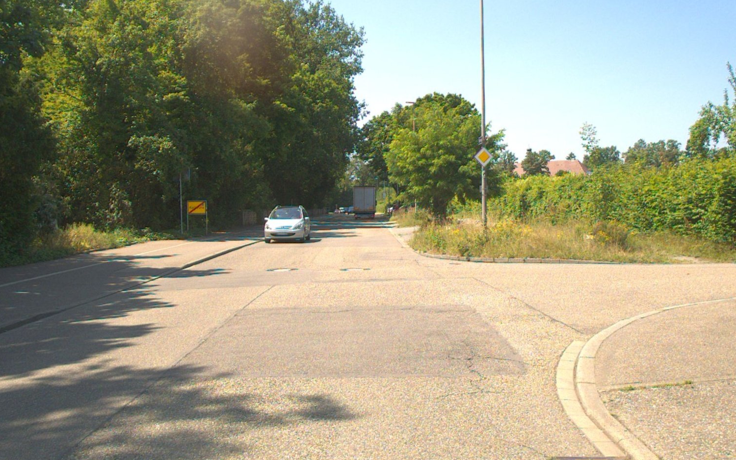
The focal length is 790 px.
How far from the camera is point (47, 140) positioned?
21.7 meters

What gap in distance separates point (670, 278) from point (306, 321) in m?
7.41

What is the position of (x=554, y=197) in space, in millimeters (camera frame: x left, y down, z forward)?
(-8349, -1367, 35347)

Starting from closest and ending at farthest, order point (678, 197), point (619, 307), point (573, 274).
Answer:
point (619, 307) → point (573, 274) → point (678, 197)

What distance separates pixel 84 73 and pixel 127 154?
4853 mm

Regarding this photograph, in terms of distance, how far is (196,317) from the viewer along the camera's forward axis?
1139 cm

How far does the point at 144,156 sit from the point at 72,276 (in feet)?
54.1

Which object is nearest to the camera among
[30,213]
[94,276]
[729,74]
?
[94,276]

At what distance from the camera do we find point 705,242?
62.9 feet

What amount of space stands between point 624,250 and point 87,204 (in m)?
27.4

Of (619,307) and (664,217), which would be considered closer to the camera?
(619,307)

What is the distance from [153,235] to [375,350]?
28.9m

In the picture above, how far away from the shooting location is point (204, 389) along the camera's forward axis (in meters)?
6.74

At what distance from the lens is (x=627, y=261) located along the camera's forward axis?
18855mm

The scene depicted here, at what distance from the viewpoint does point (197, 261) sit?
23444 mm

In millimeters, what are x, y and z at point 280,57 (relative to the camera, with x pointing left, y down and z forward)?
(6713, -12588, 60438)

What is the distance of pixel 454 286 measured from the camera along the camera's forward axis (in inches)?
558

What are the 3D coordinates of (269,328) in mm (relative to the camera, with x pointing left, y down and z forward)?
(1197, 1141, 9655)

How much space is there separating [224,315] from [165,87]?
31574 millimetres

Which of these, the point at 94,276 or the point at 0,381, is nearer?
the point at 0,381

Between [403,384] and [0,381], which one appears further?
[0,381]

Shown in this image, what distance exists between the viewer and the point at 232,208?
192 feet

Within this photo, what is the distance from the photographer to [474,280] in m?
15.3
